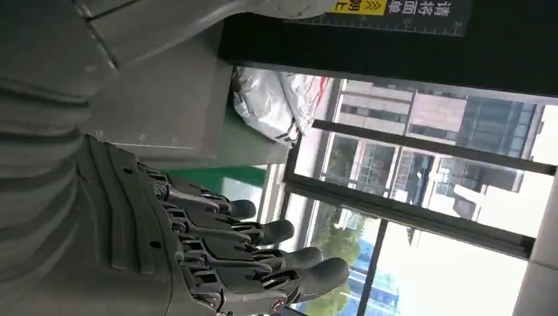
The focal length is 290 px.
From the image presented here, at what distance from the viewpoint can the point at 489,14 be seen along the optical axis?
0.886 ft

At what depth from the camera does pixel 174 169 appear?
35.5 centimetres

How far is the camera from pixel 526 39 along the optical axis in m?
0.26

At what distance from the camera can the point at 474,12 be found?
10.80 inches

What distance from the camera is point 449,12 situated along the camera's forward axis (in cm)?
28.1

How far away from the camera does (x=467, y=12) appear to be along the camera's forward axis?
10.88 inches

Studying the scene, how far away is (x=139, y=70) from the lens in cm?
28.2

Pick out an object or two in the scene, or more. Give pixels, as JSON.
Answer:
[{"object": "parcel", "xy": [276, 105]}]
